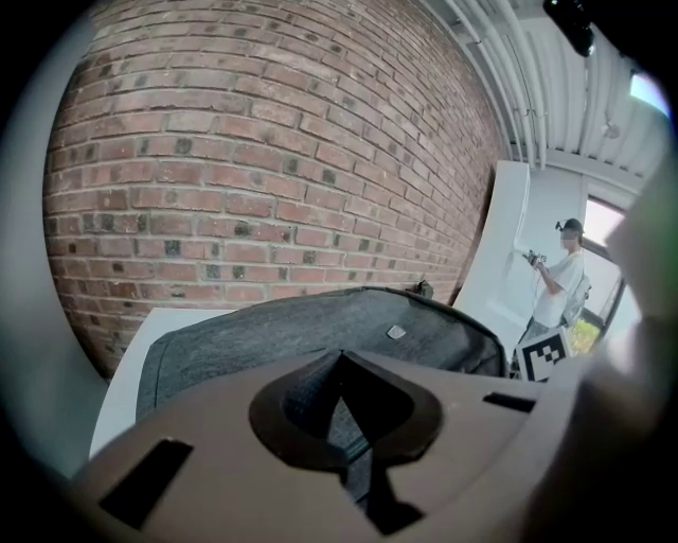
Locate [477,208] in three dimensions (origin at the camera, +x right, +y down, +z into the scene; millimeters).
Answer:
(1055, -477, 939)

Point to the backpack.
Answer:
(317, 328)

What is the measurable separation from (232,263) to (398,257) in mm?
618

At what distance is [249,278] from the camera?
0.408m

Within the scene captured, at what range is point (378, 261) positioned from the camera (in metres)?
0.619

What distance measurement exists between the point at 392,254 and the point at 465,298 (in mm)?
1004

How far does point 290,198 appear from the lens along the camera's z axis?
381mm

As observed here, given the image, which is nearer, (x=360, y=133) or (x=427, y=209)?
(x=360, y=133)

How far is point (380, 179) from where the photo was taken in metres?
0.479

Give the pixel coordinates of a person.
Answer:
[556, 280]

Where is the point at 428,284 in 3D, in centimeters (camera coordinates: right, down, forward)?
(48.2, 7.1, 78.1)

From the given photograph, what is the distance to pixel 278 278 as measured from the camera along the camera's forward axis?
449 mm

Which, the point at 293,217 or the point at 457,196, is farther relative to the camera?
the point at 457,196

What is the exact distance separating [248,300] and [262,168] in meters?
0.356

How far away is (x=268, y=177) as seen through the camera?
335 mm

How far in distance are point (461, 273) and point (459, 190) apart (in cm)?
76.0

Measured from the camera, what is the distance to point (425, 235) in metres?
0.713

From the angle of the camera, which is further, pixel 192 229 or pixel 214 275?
pixel 214 275

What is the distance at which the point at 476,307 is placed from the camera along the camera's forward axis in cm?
103.7
